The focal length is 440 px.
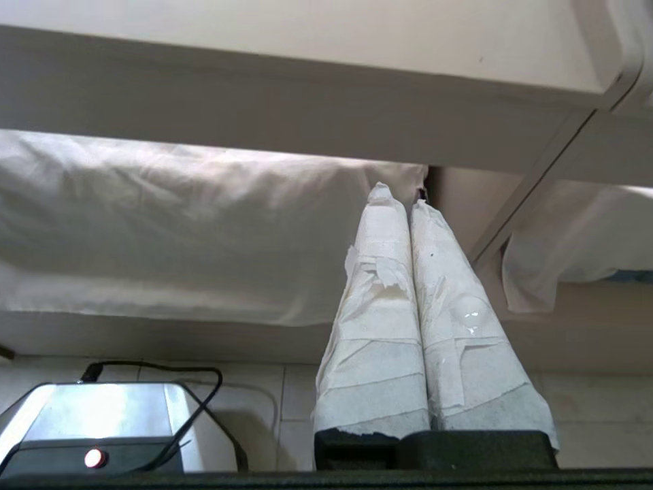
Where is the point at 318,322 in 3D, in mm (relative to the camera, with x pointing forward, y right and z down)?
(735, -11, 128)

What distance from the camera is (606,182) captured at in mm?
384

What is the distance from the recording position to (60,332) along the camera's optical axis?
34.25 inches

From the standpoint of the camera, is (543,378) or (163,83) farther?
(543,378)

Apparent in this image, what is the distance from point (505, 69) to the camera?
285 millimetres

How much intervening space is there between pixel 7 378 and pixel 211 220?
74.4 centimetres

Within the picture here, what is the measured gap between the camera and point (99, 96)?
0.320 m

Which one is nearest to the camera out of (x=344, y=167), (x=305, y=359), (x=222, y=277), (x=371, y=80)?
(x=371, y=80)

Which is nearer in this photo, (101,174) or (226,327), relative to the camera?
(101,174)

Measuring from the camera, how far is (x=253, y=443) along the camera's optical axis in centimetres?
101.0

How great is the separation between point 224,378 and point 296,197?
2.040ft

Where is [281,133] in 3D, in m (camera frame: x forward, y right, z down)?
(0.342, -0.034, -0.085)

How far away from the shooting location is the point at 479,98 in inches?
11.68

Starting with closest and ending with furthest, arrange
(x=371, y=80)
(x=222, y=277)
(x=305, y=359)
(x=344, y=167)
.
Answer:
(x=371, y=80) < (x=344, y=167) < (x=222, y=277) < (x=305, y=359)

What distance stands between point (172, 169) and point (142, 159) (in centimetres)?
4.1

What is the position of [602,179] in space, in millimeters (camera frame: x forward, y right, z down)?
(381, 253, -60)

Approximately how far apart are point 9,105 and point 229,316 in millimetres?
455

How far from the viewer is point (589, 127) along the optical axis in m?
0.322

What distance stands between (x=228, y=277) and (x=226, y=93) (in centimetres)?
44.1

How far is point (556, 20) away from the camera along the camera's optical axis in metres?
0.314

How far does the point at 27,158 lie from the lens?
0.621 meters

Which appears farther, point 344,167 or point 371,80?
point 344,167

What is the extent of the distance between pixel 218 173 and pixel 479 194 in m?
0.347
